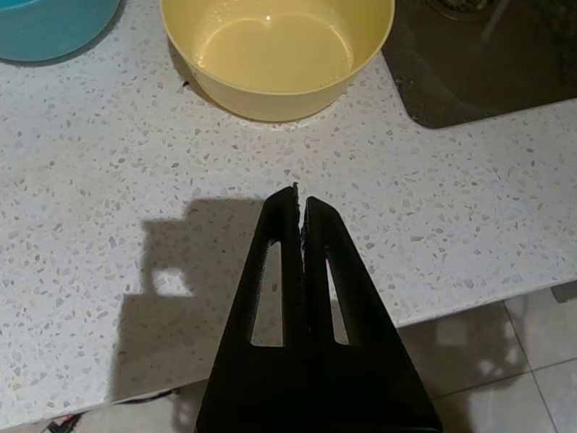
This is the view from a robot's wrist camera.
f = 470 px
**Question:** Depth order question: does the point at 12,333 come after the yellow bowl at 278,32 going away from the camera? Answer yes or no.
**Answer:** No.

